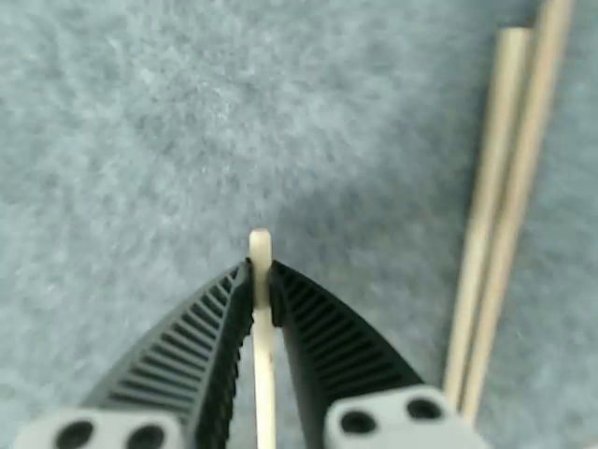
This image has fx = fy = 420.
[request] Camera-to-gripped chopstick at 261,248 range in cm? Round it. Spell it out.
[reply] Thirteen centimetres.
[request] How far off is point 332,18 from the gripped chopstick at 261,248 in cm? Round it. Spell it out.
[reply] Seven centimetres.
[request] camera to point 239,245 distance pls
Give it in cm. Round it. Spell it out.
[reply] Fourteen centimetres.
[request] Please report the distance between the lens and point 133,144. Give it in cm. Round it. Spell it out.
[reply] Thirteen centimetres.
